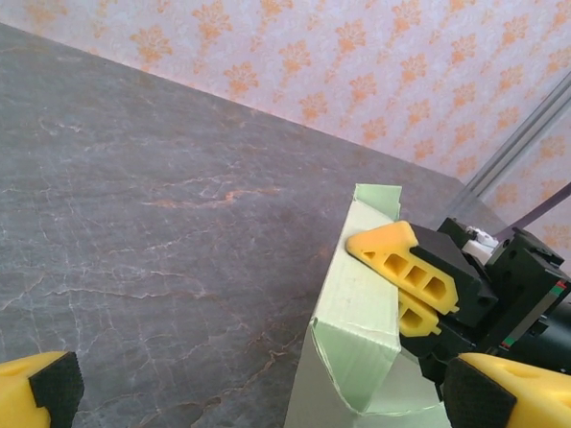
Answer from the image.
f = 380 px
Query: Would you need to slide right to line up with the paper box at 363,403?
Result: Yes.
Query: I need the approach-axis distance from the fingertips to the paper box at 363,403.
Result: Close to 0.043 metres.
